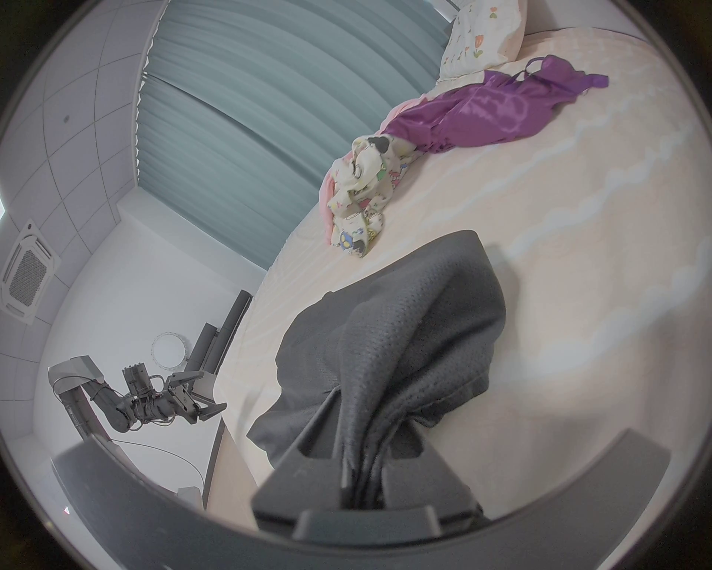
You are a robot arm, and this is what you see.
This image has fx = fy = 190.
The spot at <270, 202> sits 182.2 centimeters from the camera.
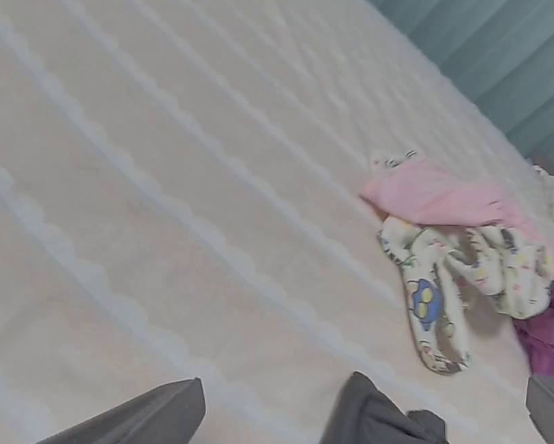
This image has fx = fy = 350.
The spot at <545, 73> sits 110.3 centimeters from the camera.
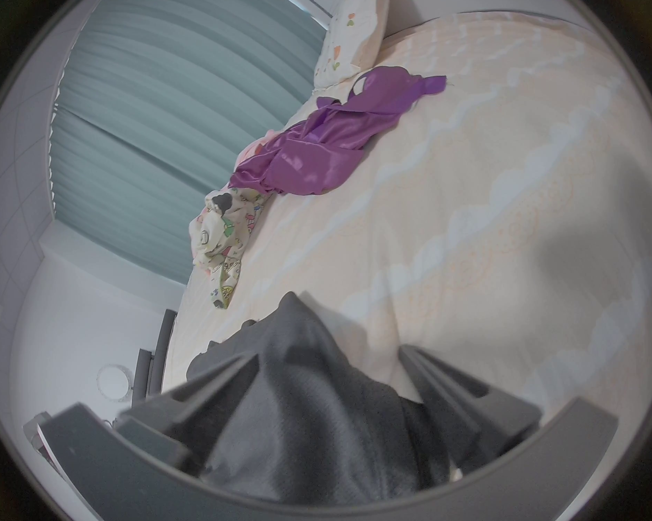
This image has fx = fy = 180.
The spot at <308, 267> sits 15.4 centimeters from the camera.
